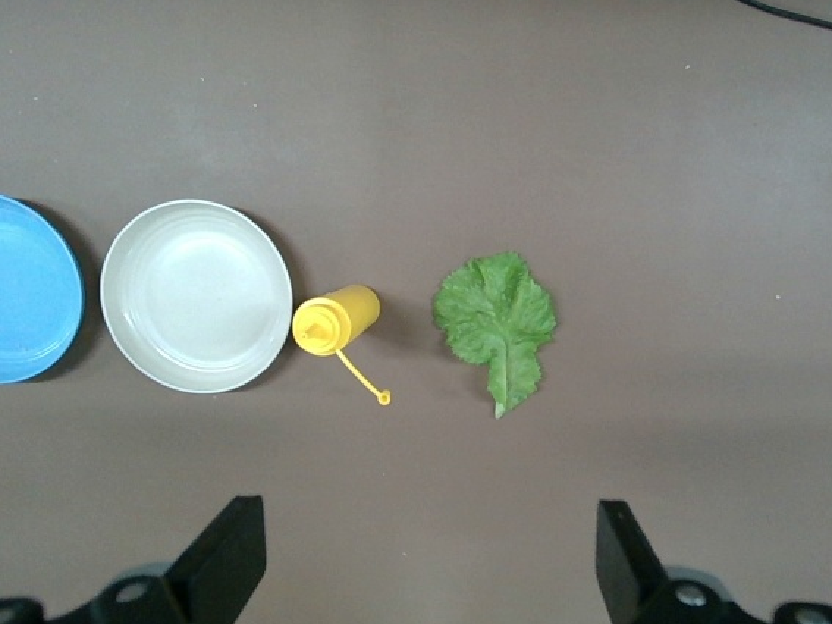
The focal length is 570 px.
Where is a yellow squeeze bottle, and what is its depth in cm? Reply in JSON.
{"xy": [330, 319], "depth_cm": 44.4}
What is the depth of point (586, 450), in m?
0.61
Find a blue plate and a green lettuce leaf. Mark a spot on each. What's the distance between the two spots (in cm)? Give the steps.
Blue plate: pixel (40, 278), depth ≈ 58.8 cm
Green lettuce leaf: pixel (493, 312), depth ≈ 57.6 cm
Difference across the image ≈ 47.5 cm
Depth difference = 58.8 − 57.6 = 1.2 cm
Distance = √(difference across the image² + depth difference²) = √(47.5² + 1.2²) = 47.5 cm
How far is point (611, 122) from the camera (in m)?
0.56
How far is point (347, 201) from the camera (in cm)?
58.0
